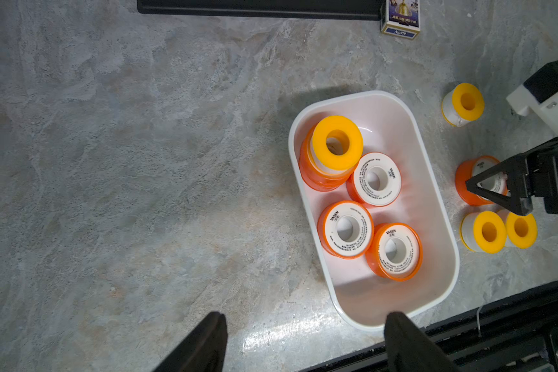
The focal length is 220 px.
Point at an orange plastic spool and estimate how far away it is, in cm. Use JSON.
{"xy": [394, 256], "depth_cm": 30.8}
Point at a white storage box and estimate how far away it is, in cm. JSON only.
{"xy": [366, 296], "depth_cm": 28.1}
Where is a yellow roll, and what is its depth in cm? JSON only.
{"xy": [482, 228], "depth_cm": 32.7}
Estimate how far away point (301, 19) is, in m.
0.331
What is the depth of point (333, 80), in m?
0.329
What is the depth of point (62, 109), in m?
0.261
